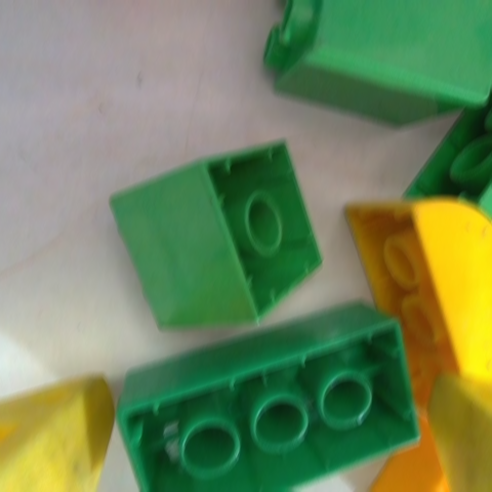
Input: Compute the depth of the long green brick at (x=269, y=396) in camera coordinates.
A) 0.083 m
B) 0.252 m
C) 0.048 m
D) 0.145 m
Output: A)
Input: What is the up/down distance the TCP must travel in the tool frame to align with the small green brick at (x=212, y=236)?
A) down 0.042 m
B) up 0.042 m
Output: B)
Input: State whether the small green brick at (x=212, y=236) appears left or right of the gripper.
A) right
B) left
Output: B)
